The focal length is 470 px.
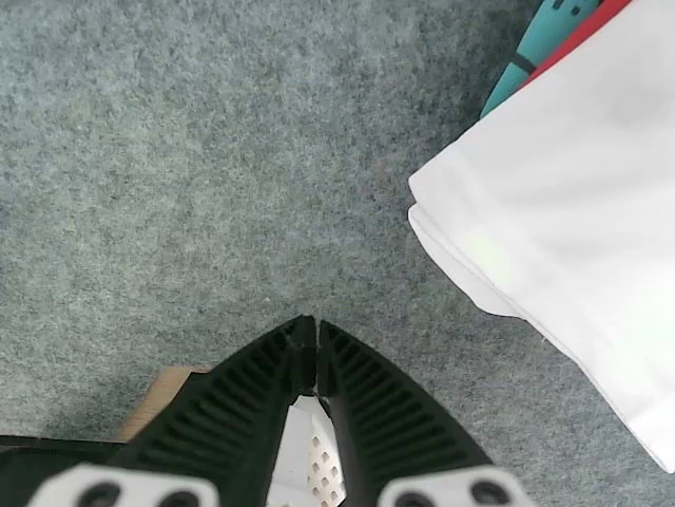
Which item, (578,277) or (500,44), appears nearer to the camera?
(578,277)

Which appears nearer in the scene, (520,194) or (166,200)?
(520,194)

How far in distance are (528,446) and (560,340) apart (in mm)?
113

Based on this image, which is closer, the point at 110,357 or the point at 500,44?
the point at 500,44

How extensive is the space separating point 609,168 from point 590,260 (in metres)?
0.031

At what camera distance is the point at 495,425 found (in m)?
0.252

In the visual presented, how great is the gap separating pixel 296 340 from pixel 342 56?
0.390 ft

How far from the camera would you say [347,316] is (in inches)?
9.06

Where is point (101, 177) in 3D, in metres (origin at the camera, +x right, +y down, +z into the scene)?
(-0.106, -0.033, 0.205)

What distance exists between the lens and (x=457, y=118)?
19.5 centimetres

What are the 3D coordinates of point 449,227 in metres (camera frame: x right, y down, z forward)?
(0.034, -0.009, 0.160)

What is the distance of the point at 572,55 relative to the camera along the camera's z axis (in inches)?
5.33

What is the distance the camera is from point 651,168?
0.149m

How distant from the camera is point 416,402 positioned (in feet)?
0.320

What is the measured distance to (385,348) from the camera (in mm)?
237

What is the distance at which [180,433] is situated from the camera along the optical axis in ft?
0.282

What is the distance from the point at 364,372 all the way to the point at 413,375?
143 millimetres
